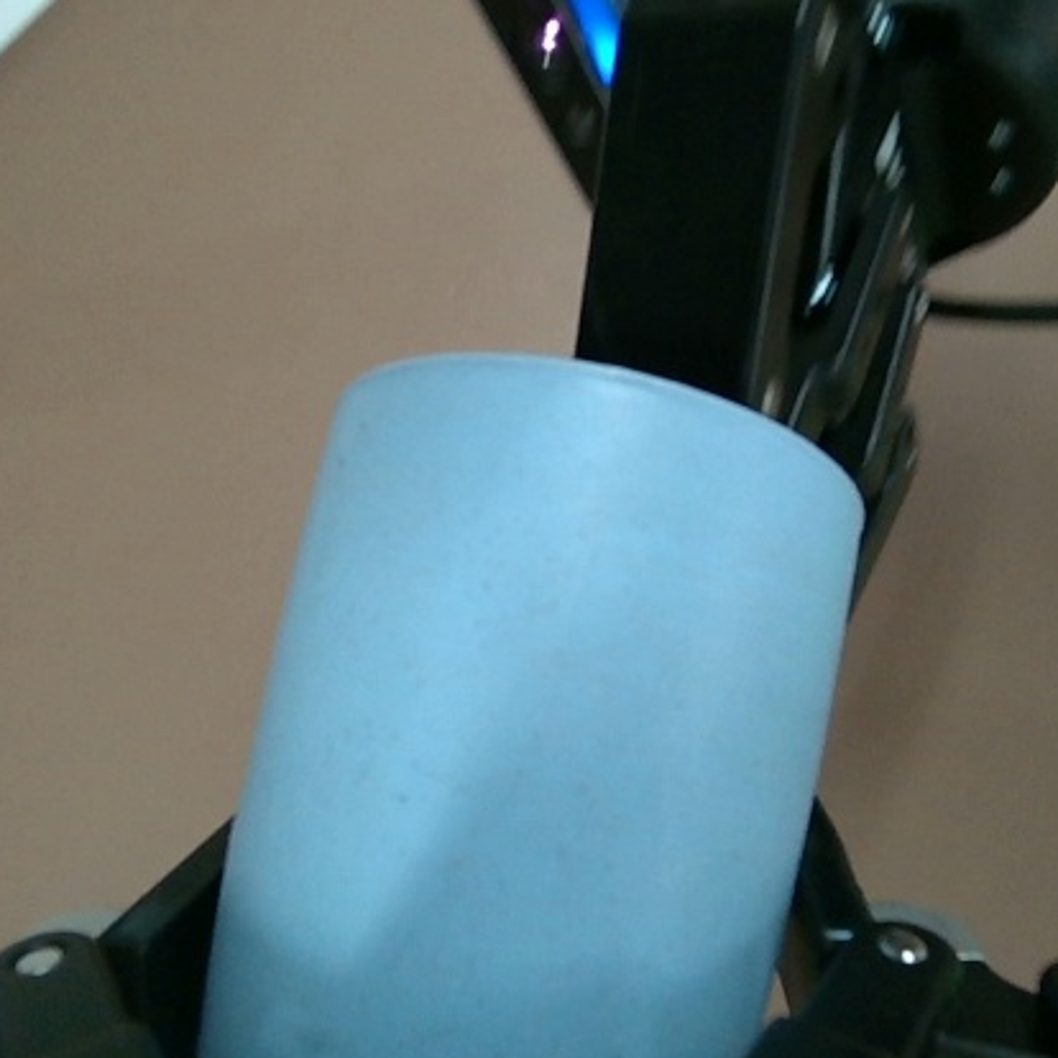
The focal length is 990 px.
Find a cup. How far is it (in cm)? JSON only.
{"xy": [530, 739], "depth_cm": 9.5}
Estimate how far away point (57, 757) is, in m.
0.408
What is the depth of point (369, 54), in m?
0.520
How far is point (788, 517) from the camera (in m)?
0.107
